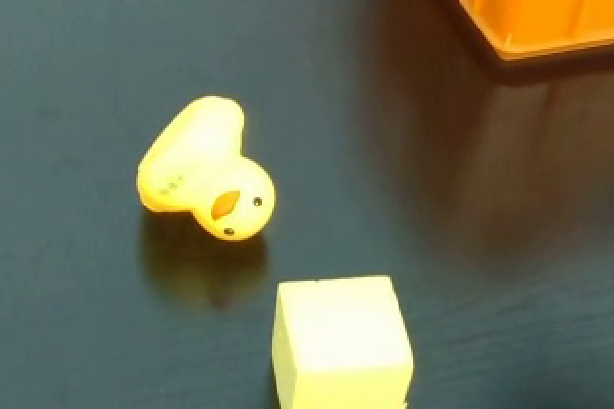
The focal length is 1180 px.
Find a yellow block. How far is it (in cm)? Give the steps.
Location: (343, 354)
Opposite edges: (274, 364), (411, 351)
Span in pixels = √((411 − 274)² + (364 − 351)²) = 138 px
Real span ≈ 4.4 cm
Distance from the camera = focal length × real span / span in pixels = 1180 × 4.4 / 138 = 37.6 cm
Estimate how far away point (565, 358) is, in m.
0.408
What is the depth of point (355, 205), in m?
0.447
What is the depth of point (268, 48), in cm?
50.8
